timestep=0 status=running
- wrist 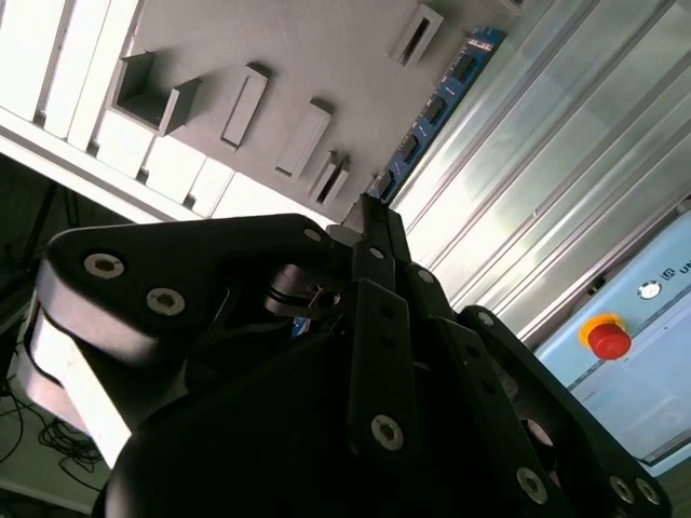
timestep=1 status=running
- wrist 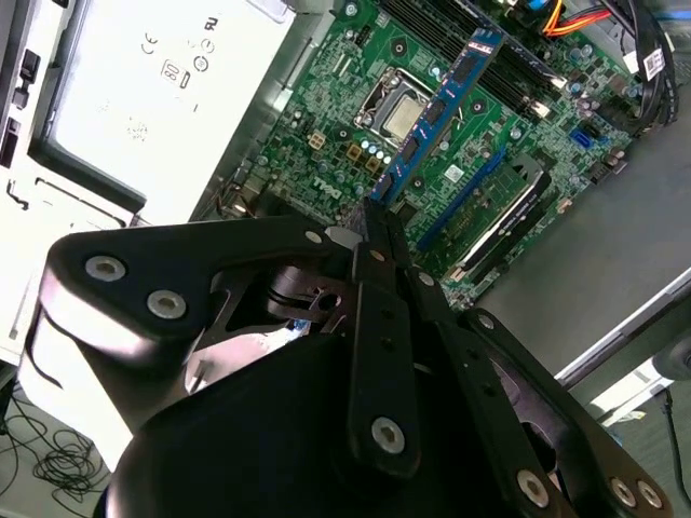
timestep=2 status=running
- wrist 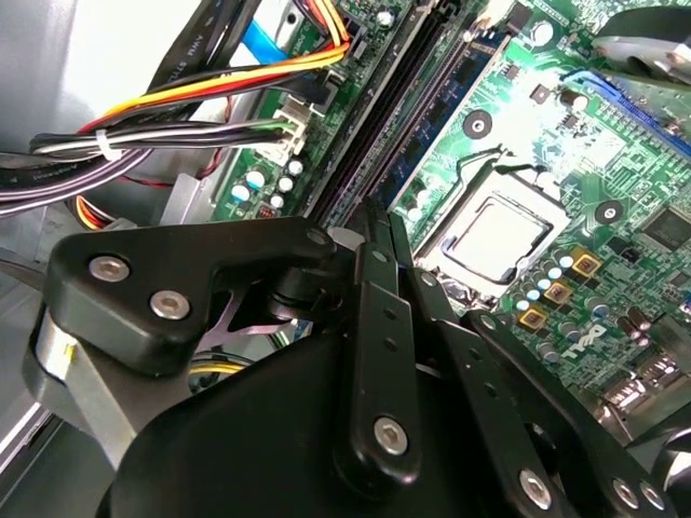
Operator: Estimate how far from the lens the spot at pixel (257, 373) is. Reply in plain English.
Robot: Close to 0.073 metres.
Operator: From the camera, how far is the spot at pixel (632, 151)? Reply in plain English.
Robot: Estimated at 0.178 metres.
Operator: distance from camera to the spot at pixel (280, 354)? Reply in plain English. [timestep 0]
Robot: The depth is 0.078 metres.
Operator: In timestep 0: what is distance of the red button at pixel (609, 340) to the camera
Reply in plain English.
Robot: Depth: 0.335 metres.
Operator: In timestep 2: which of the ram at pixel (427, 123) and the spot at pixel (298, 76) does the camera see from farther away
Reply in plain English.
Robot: It's the ram at pixel (427, 123).
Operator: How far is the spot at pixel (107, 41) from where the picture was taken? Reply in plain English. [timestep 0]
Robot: Estimated at 0.285 metres.
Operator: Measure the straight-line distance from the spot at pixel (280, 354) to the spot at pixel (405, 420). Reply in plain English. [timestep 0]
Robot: I get 0.025 metres.
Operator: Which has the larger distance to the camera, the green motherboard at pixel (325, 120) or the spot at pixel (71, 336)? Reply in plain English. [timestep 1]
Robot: My answer is the green motherboard at pixel (325, 120).
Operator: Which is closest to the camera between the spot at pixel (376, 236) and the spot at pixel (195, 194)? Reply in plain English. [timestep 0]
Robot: The spot at pixel (376, 236).
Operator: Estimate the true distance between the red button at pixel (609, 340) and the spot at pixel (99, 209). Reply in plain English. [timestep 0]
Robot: Somewhere around 1.317 metres.
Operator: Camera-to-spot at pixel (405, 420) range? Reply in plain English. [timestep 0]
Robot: 0.070 metres from the camera.
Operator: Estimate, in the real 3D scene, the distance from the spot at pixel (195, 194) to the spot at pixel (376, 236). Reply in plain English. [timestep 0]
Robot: Just about 0.245 metres.
